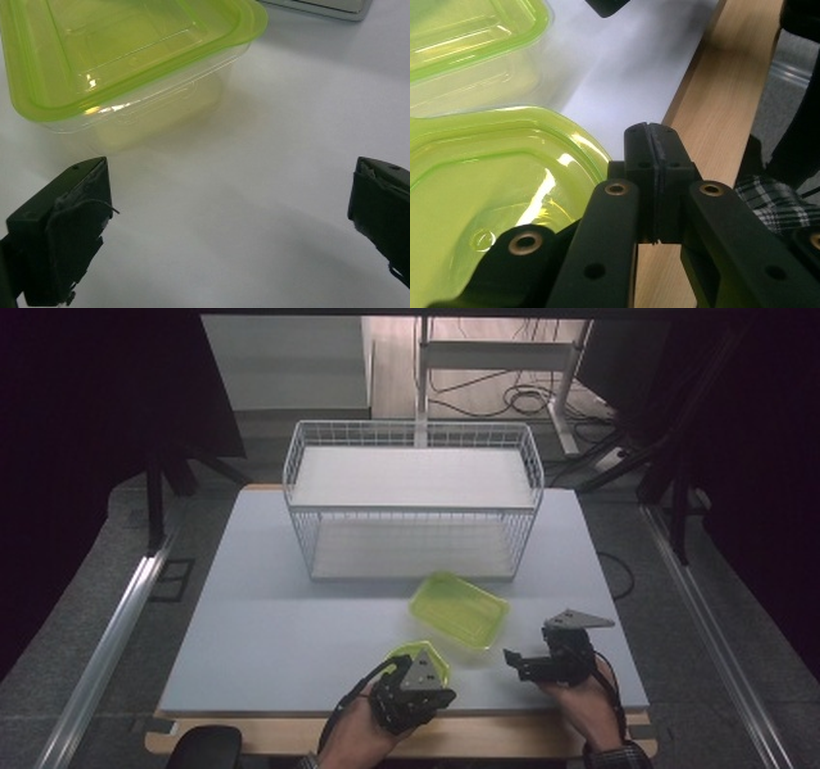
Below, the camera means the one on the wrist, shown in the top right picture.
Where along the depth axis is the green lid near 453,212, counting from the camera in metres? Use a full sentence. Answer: From the lens, the green lid near 453,212 is about 0.155 m away.
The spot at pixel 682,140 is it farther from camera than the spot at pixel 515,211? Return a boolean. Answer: True
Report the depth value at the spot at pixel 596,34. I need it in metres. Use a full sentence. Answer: From the lens, the spot at pixel 596,34 is about 0.233 m away.
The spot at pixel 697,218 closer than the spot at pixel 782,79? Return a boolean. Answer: True
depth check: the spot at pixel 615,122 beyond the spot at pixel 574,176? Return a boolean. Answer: True
